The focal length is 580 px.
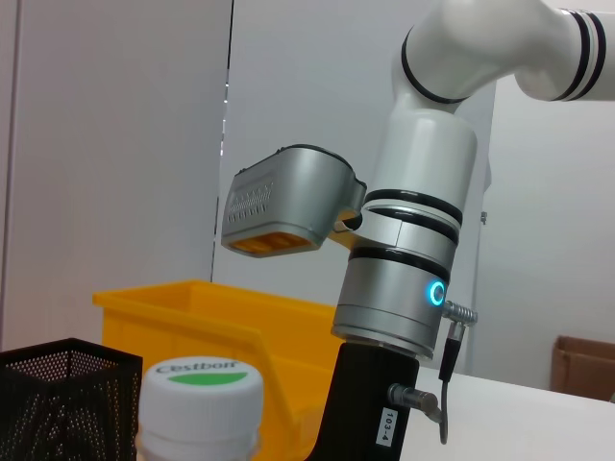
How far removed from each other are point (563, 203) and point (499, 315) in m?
0.55

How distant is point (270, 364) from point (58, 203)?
321mm

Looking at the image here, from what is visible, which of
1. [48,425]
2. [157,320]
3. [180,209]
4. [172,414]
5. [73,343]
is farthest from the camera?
[180,209]

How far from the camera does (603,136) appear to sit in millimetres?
2403

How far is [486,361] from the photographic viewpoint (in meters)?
2.59

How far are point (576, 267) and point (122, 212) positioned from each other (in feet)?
7.29

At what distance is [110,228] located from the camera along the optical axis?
703 mm

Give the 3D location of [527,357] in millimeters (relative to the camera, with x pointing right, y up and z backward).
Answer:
(971, -537, -2542)

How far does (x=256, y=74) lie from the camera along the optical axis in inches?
36.51

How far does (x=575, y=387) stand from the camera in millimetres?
2480

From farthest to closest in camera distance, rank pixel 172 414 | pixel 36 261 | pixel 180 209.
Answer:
pixel 180 209 > pixel 36 261 > pixel 172 414

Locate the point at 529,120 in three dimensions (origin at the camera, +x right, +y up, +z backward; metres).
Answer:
(0.958, 0.474, -2.475)

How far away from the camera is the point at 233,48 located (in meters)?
0.94

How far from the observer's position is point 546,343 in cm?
251.7

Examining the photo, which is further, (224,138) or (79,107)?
(224,138)

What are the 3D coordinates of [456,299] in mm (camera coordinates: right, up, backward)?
(230, -97, -867)

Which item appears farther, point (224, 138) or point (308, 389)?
point (224, 138)

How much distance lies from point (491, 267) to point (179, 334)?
89.16 inches

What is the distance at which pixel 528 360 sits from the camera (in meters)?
2.54

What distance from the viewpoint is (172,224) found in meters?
0.83

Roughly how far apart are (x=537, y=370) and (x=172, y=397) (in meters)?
2.66

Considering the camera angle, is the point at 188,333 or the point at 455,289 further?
the point at 455,289

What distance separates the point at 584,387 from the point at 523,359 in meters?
0.26
